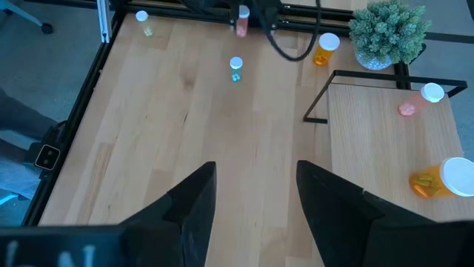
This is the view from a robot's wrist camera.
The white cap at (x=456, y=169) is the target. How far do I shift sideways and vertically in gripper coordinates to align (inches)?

Shift 9.7 in to the right and 3.2 in down.

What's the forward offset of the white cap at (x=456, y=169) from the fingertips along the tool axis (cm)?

Approx. 14.5 cm.

